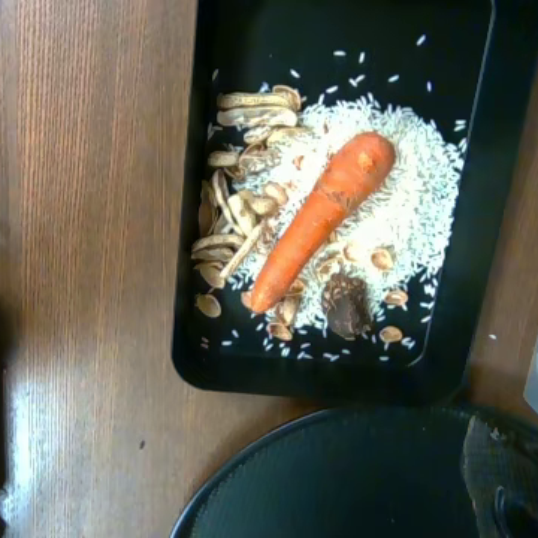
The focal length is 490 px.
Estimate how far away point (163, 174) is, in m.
0.317
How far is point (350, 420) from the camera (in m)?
0.355
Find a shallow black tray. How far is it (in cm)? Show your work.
Pixel: (263, 38)
Opposite edges: (183, 180), (502, 204)
Size in pixels = √((502 − 183)² + (204 − 180)²) = 320 px
Physical size ≈ 20.4 cm
Distance = focal length × physical size / size in pixels = 490 × 20.4 / 320 = 31.2 cm
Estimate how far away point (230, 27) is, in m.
0.297
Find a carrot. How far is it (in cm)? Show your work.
Pixel: (356, 172)
Opposite edges: (253, 290), (384, 139)
Size in pixels = √((384 − 253)² + (290 − 139)²) = 200 px
Physical size ≈ 12.3 cm
Distance = focal length × physical size / size in pixels = 490 × 12.3 / 200 = 30.1 cm
